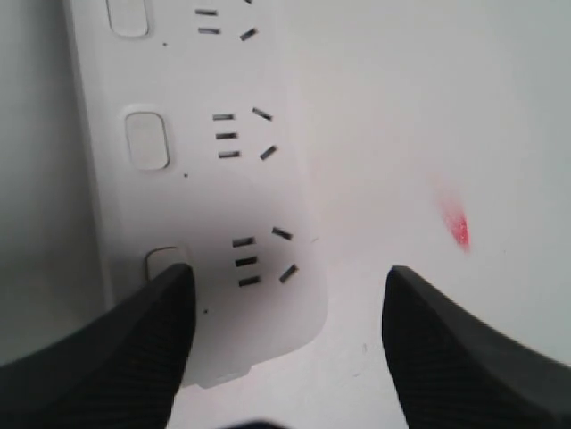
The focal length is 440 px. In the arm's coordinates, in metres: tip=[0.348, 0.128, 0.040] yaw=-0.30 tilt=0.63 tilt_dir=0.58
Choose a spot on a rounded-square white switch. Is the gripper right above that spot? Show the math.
Rounded-square white switch: pixel (145, 127)
Spot straight below the gripper: (258, 308)
Gap right in the image ~ -0.037 m
Gap up in the image ~ 0.055 m
Image right, in the arm's axes = (cos(yaw), sin(yaw)) = (cos(-0.30), sin(-0.30)) = (0.955, -0.296)
Image up, in the arm's axes = (-sin(yaw), cos(yaw)) = (0.296, 0.955)
Move = gap right * image right + gap up * image up = -0.037 * (0.955, -0.296) + 0.055 * (0.296, 0.955) = (-0.019, 0.063) m
Goal = tip + move = (0.348, 0.128) + (-0.019, 0.063) = (0.329, 0.191) m
Length of the move = sqrt((-0.019)**2 + 0.063**2) = 0.066 m
Lined up (within 0.02 m)? 0.066 >= 0.02, so no
